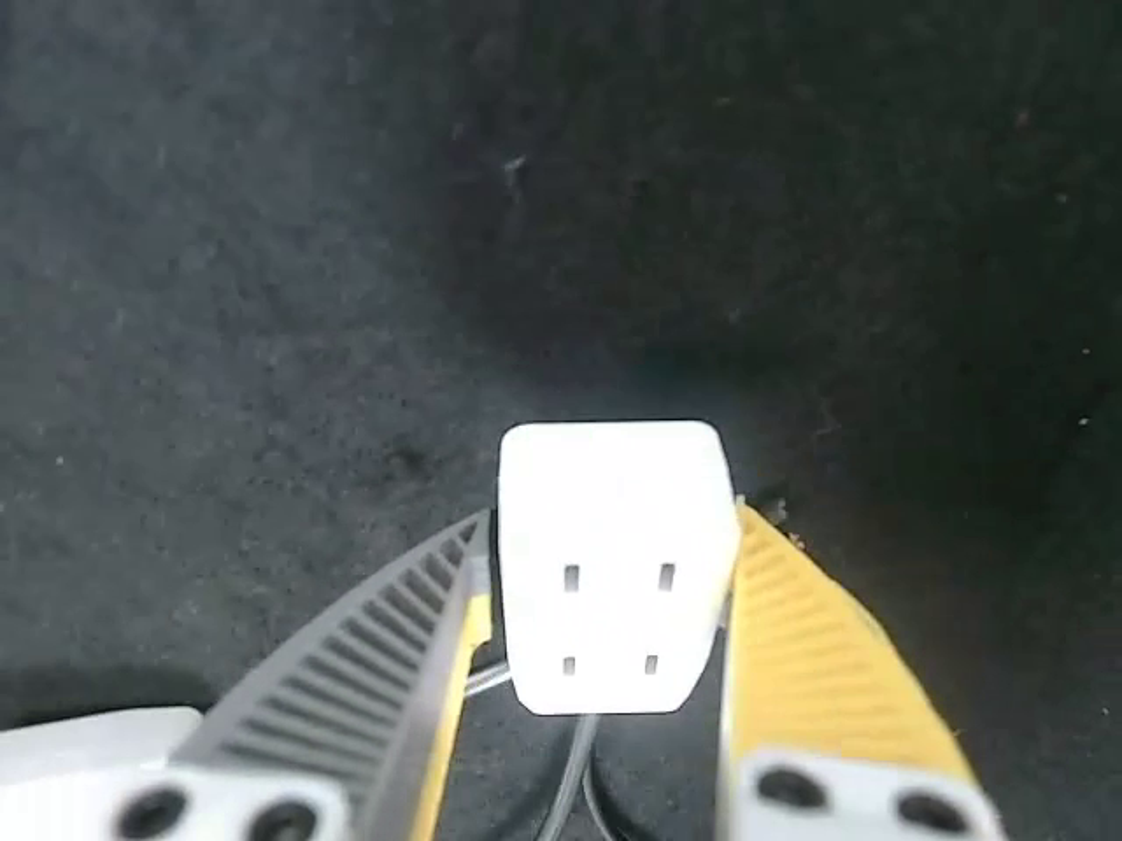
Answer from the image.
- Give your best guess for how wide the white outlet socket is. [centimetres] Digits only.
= 3.1
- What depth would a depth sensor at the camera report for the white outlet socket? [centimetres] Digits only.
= 10.9
